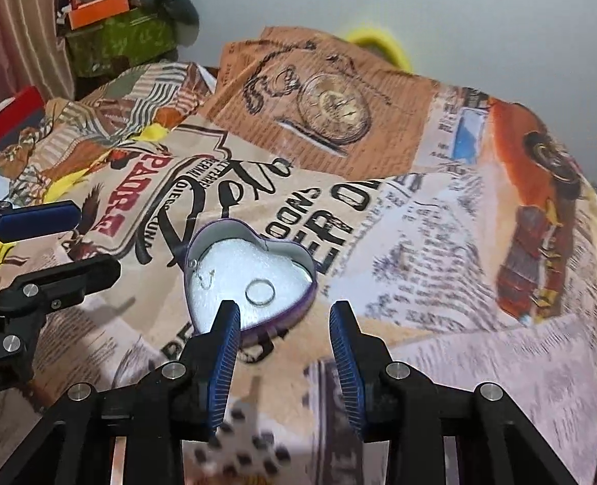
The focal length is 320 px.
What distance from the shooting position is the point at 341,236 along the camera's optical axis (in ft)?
0.94

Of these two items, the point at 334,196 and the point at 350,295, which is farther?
the point at 334,196

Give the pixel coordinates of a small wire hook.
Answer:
(207, 276)

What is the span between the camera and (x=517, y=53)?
836 mm

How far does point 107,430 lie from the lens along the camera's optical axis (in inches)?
2.35

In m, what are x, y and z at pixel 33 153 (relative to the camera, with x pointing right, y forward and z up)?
(-0.681, 0.582, 0.225)

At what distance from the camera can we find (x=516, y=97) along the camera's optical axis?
966mm

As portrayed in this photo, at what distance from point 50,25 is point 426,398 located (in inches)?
74.57

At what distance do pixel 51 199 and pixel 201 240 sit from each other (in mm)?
290

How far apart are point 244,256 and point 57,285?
158 mm

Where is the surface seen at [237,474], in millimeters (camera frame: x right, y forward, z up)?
(-31, 137, -127)

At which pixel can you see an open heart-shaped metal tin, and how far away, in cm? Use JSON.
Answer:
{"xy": [250, 276], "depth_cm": 23.8}

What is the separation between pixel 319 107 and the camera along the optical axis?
47.3 cm

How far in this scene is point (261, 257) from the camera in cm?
25.1

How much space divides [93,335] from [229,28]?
5.017 ft

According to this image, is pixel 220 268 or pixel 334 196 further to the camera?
pixel 334 196

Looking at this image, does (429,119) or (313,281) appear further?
(429,119)

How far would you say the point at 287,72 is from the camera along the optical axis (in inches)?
18.46

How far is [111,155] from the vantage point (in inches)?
12.95

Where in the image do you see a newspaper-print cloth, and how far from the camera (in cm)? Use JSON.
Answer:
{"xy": [420, 253], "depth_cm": 27.7}
